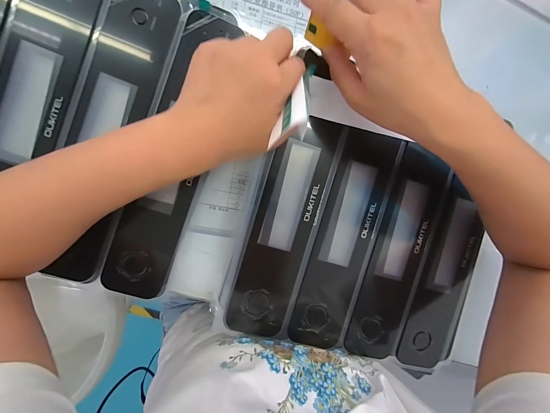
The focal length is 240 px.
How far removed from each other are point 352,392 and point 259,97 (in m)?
0.276

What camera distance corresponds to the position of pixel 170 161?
18.6cm

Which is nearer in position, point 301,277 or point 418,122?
point 418,122

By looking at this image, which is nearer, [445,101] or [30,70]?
[445,101]

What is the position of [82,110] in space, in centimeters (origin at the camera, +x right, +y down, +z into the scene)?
(-19.5, -9.7, 24.0)

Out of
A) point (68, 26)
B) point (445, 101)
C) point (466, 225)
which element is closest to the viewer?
point (445, 101)

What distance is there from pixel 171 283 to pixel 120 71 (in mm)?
234

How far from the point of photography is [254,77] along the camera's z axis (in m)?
0.171

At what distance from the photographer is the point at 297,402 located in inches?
8.04

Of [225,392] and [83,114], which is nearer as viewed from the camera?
[225,392]

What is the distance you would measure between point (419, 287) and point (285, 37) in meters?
0.305

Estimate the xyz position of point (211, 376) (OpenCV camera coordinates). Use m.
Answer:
(-0.054, 0.147, 0.205)

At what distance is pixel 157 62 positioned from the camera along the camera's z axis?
9.81 inches

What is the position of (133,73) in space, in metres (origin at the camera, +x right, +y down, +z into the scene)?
(-0.147, -0.138, 0.245)

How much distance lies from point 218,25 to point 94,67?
0.440 ft

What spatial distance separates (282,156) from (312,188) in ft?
0.159

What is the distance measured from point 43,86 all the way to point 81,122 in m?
0.046

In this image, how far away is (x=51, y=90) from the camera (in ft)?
0.770

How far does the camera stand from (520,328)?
211mm

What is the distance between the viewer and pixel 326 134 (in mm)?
259

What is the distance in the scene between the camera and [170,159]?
7.29 inches

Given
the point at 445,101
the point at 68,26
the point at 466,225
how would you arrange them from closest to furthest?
the point at 445,101, the point at 68,26, the point at 466,225

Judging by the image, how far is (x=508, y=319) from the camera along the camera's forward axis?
0.224m
